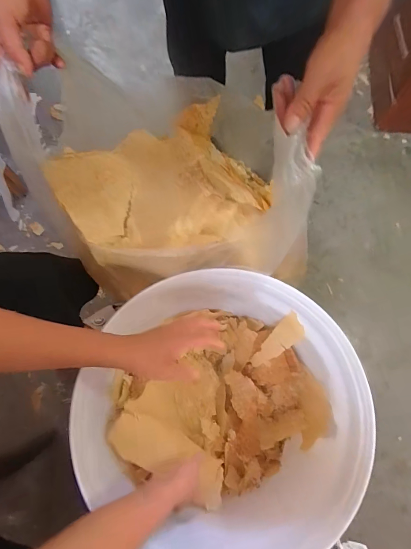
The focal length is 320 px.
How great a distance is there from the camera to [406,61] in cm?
97.5

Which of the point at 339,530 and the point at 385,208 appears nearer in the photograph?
the point at 339,530

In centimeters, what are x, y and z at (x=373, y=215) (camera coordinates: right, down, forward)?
(54.3, -18.1, 104.4)

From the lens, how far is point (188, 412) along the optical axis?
0.678m

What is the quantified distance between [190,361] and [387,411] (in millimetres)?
667

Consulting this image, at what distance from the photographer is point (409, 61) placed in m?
0.971

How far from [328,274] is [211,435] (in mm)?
569

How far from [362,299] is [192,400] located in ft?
1.928

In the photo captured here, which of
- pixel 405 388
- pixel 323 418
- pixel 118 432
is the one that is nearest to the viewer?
pixel 118 432

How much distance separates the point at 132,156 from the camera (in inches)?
23.45

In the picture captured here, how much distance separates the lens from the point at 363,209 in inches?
41.43

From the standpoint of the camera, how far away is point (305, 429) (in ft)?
2.178

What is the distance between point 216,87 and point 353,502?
67.8cm

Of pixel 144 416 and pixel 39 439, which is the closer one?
pixel 144 416

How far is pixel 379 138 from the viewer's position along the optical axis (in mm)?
1094

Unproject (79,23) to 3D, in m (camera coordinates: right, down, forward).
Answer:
(-0.450, -0.884, 1.216)

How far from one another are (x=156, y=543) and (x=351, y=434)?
35.6cm

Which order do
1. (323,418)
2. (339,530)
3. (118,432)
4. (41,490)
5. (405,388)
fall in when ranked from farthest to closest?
(405,388) → (41,490) → (323,418) → (118,432) → (339,530)

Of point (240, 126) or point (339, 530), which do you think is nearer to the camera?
point (339, 530)

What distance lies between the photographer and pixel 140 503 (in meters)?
0.387

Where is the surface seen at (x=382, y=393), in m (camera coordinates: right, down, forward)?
(0.480, 0.329, 0.835)

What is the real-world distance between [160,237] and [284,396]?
471 mm

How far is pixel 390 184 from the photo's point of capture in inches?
42.23
